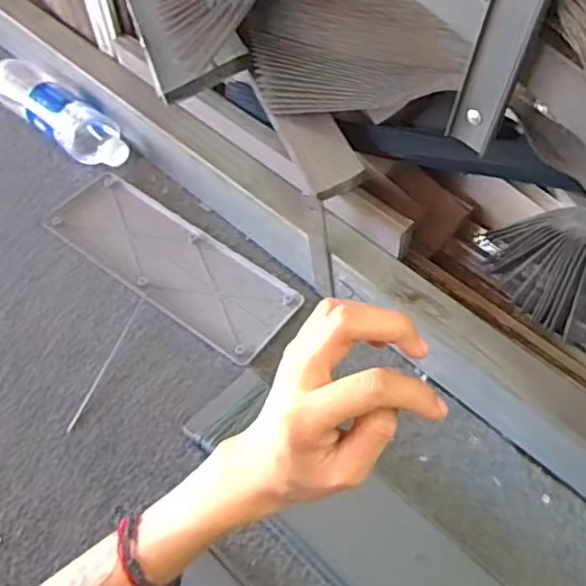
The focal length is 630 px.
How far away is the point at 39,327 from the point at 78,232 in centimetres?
12.4

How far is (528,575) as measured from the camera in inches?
20.42

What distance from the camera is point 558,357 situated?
0.562 metres

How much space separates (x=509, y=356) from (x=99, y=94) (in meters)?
0.567

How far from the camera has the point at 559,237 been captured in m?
0.477

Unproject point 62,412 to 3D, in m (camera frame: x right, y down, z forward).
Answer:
(-0.210, 0.108, 0.611)

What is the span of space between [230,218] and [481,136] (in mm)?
377

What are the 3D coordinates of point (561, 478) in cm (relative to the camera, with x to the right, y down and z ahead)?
(24.1, 16.4, 55.5)

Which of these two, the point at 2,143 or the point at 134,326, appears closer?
the point at 134,326

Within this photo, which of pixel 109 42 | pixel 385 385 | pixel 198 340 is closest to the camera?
pixel 385 385

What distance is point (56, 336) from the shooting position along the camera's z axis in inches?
25.90

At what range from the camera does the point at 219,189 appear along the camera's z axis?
0.749 metres

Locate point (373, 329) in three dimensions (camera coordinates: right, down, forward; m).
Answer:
(0.035, 0.014, 0.263)

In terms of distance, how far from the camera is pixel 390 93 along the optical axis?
48.8cm

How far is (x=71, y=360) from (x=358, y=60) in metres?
0.397

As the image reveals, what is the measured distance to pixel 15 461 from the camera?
23.12 inches

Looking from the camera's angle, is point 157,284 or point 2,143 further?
point 2,143

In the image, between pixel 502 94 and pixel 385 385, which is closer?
pixel 385 385

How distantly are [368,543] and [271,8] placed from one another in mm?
449

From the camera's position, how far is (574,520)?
0.537 metres

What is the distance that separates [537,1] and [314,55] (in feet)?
0.708

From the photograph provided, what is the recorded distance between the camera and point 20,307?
680 mm

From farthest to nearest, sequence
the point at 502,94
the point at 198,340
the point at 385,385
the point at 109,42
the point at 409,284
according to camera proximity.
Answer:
the point at 109,42, the point at 198,340, the point at 409,284, the point at 502,94, the point at 385,385
